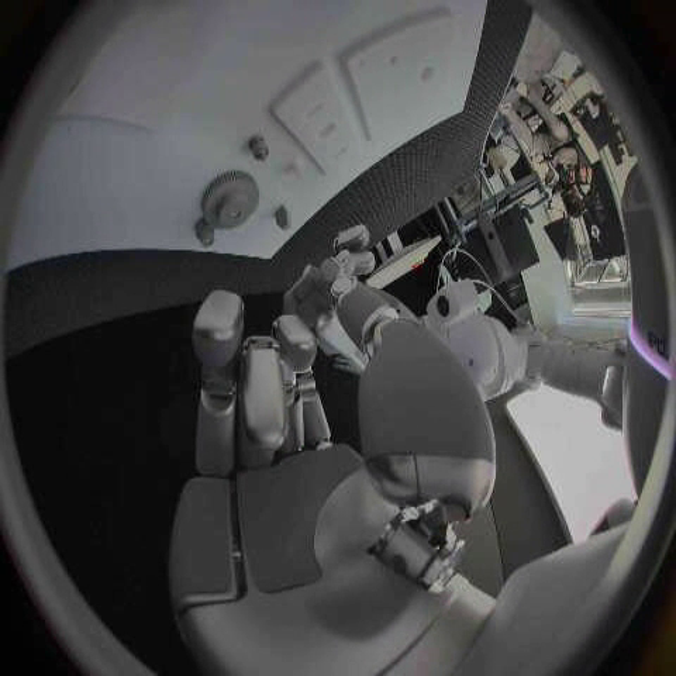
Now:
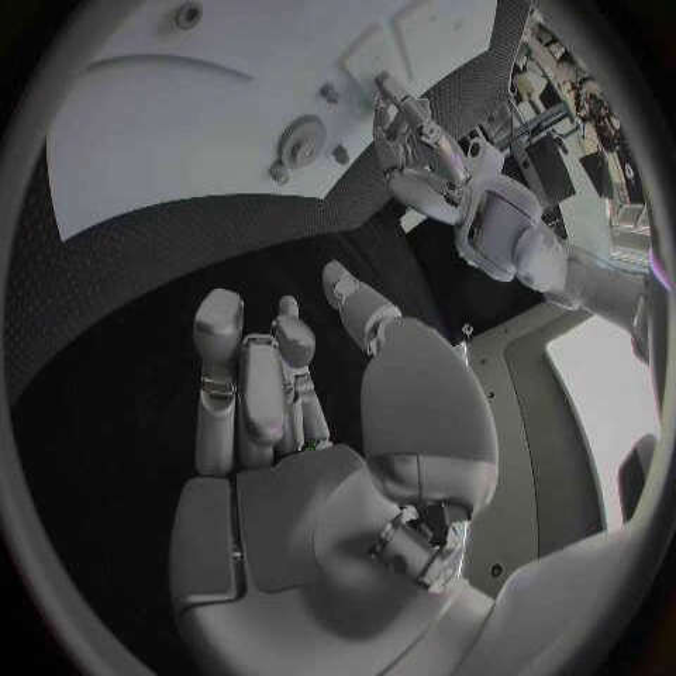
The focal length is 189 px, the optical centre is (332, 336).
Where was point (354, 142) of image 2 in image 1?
[296, 206]
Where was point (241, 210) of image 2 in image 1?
[168, 264]
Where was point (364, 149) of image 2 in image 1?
[312, 215]
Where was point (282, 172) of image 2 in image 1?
[206, 232]
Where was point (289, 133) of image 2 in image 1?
[211, 190]
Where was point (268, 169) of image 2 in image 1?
[192, 227]
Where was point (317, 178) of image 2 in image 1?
[256, 239]
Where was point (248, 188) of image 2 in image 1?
[172, 244]
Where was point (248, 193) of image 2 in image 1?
[174, 249]
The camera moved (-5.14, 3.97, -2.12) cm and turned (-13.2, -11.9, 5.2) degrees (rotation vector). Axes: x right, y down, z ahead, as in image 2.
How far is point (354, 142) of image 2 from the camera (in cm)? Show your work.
In image 1: (296, 206)
Lens distortion: too large to triangulate
Depth by eye ≈ 23.6 cm
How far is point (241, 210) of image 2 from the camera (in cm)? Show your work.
In image 1: (168, 264)
Lens distortion: too large to triangulate
Depth by eye ≈ 22.2 cm
